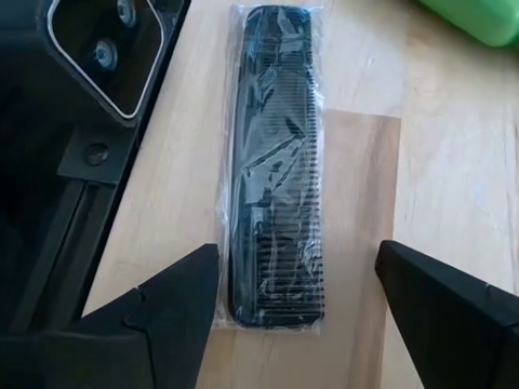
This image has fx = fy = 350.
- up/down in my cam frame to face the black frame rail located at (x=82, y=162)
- up
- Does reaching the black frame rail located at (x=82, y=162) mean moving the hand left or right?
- left
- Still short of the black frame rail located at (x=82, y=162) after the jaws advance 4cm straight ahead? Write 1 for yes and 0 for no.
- 0
